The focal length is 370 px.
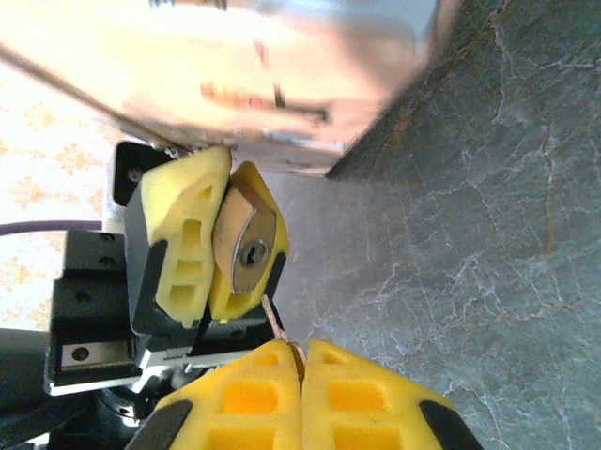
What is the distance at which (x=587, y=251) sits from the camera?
3.94 inches

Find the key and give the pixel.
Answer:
(272,317)

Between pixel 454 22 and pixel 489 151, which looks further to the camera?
pixel 454 22

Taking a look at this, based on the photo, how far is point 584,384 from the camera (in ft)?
0.320

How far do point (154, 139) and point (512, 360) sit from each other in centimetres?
15.9

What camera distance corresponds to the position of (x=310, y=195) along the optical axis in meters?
0.297

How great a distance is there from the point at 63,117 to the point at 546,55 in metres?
0.786

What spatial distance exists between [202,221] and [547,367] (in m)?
0.117

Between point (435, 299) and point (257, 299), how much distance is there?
0.074 meters

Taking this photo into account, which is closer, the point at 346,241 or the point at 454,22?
the point at 454,22

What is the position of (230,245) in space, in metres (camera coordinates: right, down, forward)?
(-0.024, 0.008, 0.121)

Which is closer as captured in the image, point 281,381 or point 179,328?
point 281,381

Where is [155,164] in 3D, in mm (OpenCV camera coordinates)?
(-87, -33, 213)

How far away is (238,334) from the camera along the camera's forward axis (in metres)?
0.164

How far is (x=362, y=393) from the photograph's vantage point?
7.2cm

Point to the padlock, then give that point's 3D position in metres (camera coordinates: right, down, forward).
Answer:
[246, 251], at (-0.019, 0.010, 0.122)

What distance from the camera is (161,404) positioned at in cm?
6.4

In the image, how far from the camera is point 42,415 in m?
0.183

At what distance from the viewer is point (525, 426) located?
0.364 feet
